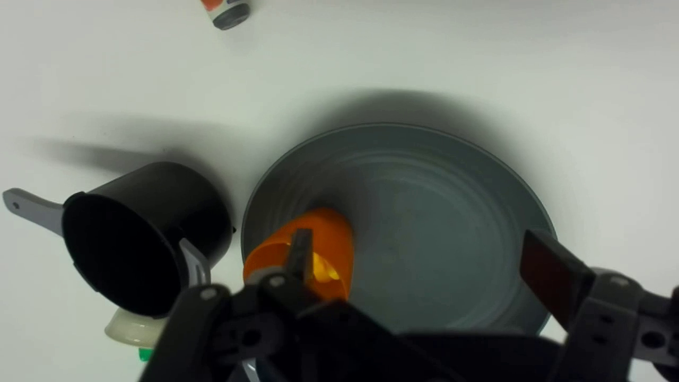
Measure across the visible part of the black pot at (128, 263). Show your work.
Physical span: about 11.4 cm
Opposite edges: (77, 268), (176, 163)
Span in the image = sqrt((176 - 77)^2 + (268 - 163)^2) = 144 px
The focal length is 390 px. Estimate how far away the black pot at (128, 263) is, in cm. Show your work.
Distance = focal length * physical span / span in the image = 390 * 11.4 / 144 = 30.9 cm
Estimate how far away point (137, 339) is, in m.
0.360
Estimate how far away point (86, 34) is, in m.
0.314
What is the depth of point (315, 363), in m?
0.098
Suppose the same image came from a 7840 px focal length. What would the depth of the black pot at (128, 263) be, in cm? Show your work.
Distance = focal length * physical span / span in the image = 7840 * 11.4 / 144 = 620.7 cm
